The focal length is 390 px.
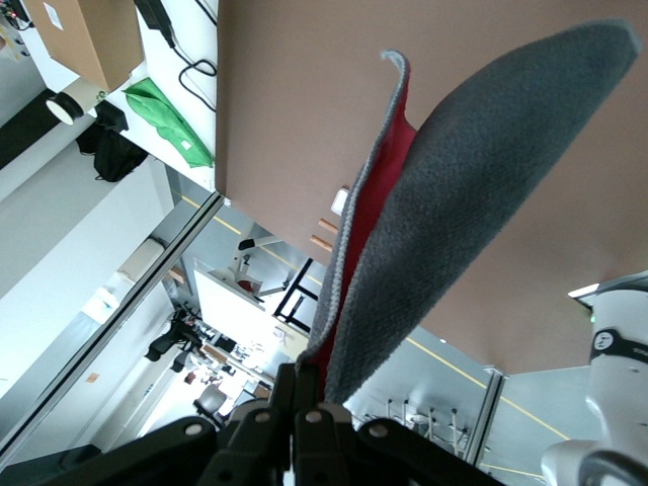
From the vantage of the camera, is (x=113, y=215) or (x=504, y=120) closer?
(x=504, y=120)

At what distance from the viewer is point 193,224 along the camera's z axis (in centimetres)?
125.2

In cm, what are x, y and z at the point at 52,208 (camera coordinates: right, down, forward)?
(-158.6, -21.1, 224.3)

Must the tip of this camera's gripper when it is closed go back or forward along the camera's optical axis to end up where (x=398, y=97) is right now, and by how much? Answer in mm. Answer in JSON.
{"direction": "forward", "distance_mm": 33}

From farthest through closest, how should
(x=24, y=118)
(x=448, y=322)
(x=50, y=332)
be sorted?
(x=50, y=332) → (x=24, y=118) → (x=448, y=322)

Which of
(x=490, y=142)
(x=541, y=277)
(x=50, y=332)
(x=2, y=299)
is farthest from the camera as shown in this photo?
(x=50, y=332)

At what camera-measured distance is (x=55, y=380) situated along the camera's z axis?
100.8 cm

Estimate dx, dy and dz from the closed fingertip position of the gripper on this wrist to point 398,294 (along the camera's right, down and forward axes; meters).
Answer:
(0.041, -0.039, 0.000)

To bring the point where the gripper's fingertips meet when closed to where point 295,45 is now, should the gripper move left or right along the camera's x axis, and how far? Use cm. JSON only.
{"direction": "left", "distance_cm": 4.6}

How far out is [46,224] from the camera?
2209 mm

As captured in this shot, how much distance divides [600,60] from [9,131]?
9.312ft

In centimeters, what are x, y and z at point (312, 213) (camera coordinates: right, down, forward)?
(-4.2, -9.2, 115.2)

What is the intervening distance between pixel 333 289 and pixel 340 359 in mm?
29

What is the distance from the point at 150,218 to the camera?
3.034 meters

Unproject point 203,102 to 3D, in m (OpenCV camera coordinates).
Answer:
(-0.312, -0.358, 0.985)

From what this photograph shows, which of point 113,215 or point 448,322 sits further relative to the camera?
point 113,215

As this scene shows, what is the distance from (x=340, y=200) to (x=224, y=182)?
444mm

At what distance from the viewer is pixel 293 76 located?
0.768 metres

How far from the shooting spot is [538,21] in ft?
1.625

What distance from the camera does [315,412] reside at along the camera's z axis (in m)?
0.118

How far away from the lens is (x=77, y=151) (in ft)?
7.817

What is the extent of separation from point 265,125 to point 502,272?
66.8 centimetres

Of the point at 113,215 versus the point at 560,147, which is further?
the point at 113,215

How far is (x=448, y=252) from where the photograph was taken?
0.544 ft

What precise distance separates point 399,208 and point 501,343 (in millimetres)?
1208

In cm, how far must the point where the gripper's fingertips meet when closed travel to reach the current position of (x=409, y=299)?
5.9

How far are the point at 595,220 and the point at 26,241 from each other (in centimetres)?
258.8
